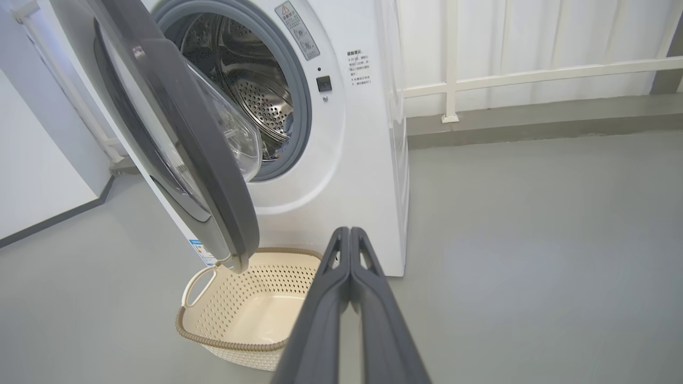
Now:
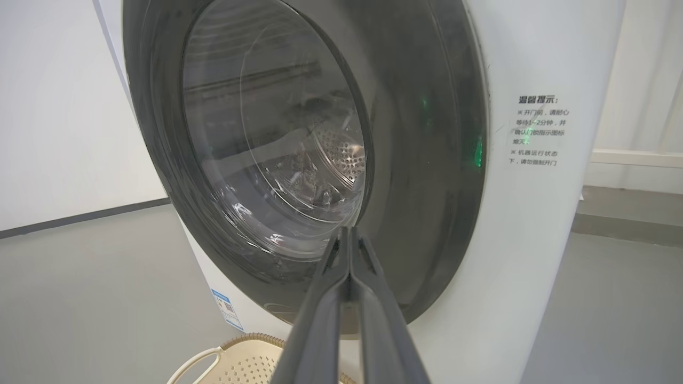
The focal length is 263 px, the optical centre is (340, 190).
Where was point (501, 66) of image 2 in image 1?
[336, 40]
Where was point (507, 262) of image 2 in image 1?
[366, 136]
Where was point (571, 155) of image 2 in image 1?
[373, 75]
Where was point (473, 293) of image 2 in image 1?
[358, 160]
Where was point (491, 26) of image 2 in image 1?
[328, 22]
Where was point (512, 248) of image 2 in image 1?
[366, 128]
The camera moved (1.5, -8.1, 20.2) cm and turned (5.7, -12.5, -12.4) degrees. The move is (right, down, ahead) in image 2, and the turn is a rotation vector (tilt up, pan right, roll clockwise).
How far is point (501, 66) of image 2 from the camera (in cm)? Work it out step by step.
Same point in image 1: (336, 40)
Lens distortion: small
With the camera's turn undone = (336, 40) rotated by (-5.7, 12.5, 12.4) degrees = (422, 77)
Shift in x = 422 - 501 = -79 px
Pixels from centre = 422 - 340 = 82 px
Depth = (focal length · move right - pixels from centre · move ahead) / shift = (263 · 1.5 - 82 · 20.2) / (-79) = (394.5 - 1656.4) / (-79) = -1261.9 / (-79) = 16.0 cm
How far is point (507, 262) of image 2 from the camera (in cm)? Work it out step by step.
Same point in image 1: (366, 136)
Lens distortion: small
With the camera's turn undone = (366, 136) rotated by (-5.7, 12.5, 12.4) degrees = (434, 174)
Shift in y = 174 - 262 = -88 px
Pixels from centre = 174 - 190 = -16 px
Depth = (focal length · move down - pixels from centre · move ahead) / shift = (263 · (-8.1) - (-16) · 20.2) / (-88) = (-2130.3 - (-323.2)) / (-88) = -1807.1 / (-88) = 20.5 cm
